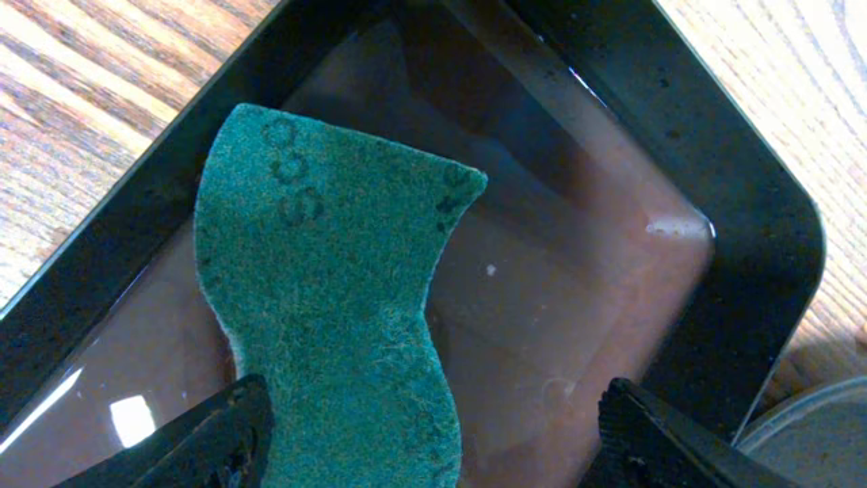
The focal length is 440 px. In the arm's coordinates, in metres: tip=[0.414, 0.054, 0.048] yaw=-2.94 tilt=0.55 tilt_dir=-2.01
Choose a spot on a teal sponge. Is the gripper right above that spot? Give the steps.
Teal sponge: at (325, 283)
Where the gripper would land: (399, 366)
Error right in the image ≈ -0.020 m
Error up in the image ≈ 0.023 m
Image right, in the arm's axes = (cos(yaw), sin(yaw)) = (cos(-2.94), sin(-2.94)) = (-0.980, -0.200)
Image up, in the arm's axes = (-sin(yaw), cos(yaw)) = (0.200, -0.980)
Move = error right × image right + error up × image up = -0.020 × (-0.980, -0.200) + 0.023 × (0.200, -0.980) = (0.024, -0.019) m
Target = tip + move = (0.414, 0.054) + (0.024, -0.019) = (0.438, 0.035) m
Length of the move = √(0.024² + (-0.019)²) = 0.031 m
Lined up (within 0.02 m)? 0.031 ≥ 0.02, so no
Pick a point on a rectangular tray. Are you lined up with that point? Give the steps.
Rectangular tray: at (759, 244)
Where the gripper would land: (399, 366)
Error right in the image ≈ 0.146 m
Error up in the image ≈ 0.034 m
Image right, in the arm's axes = (cos(yaw), sin(yaw)) = (cos(-2.94), sin(-2.94)) = (-0.980, -0.200)
Image up, in the arm's axes = (-sin(yaw), cos(yaw)) = (0.200, -0.980)
Move = error right × image right + error up × image up = 0.146 × (-0.980, -0.200) + 0.034 × (0.200, -0.980) = (-0.136, -0.063) m
Target = tip + move = (0.414, 0.054) + (-0.136, -0.063) = (0.278, -0.009) m
Length of the move = √((-0.136)² + (-0.063)²) = 0.150 m
Lined up (within 0.02 m)? 0.150 ≥ 0.02, so no
